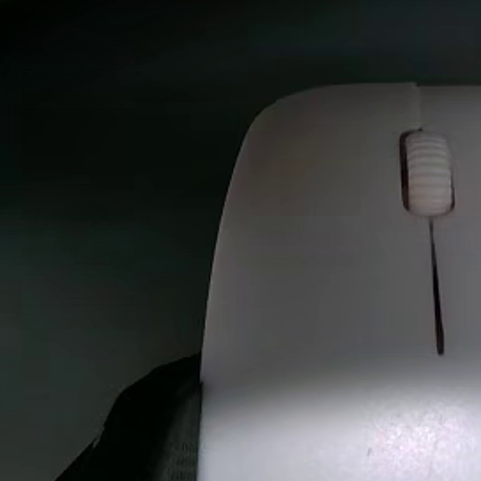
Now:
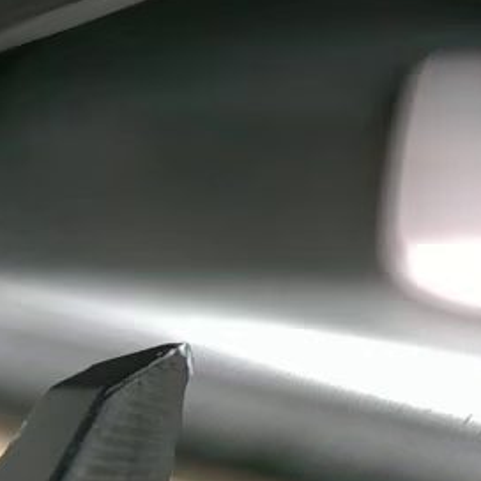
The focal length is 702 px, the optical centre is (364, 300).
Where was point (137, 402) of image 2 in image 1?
on the gripper
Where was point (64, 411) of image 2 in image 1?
on the gripper
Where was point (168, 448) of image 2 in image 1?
on the gripper
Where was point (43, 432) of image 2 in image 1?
on the gripper
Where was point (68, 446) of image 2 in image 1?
on the gripper
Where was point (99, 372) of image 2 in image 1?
on the gripper
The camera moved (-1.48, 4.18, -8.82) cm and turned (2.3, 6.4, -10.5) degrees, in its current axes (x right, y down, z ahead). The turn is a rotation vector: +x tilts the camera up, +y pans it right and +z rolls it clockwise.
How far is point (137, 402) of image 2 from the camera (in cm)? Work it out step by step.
Same point in image 1: it moves with the camera, so can't triangulate
Depth by eye: about 7.2 cm
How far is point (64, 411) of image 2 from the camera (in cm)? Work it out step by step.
Same point in image 1: it moves with the camera, so can't triangulate
Depth by eye: about 6.5 cm
